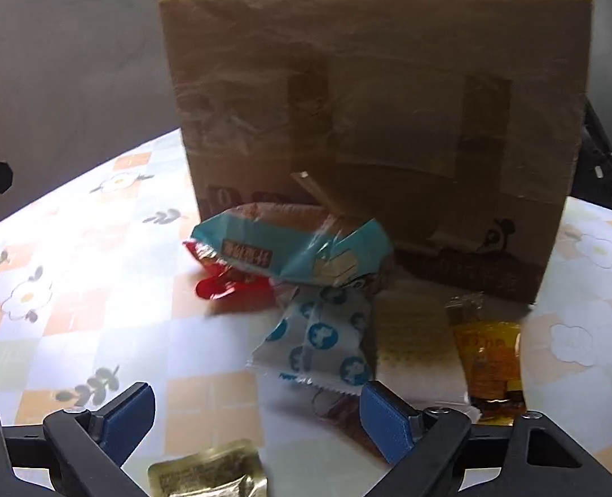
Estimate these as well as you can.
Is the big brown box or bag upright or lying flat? It is standing upright.
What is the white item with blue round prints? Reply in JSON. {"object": "small wrapped packet"}
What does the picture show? A gripper reaches over a table with a patterned cloth, where several small packaged items lie in front of a large brown box or bag.
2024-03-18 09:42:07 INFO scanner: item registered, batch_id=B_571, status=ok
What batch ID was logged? The logged batch ID is B_571.
which is nearer, the orange-yellow packet at 491,357 or the small gold packet at 208,476 small gold packet
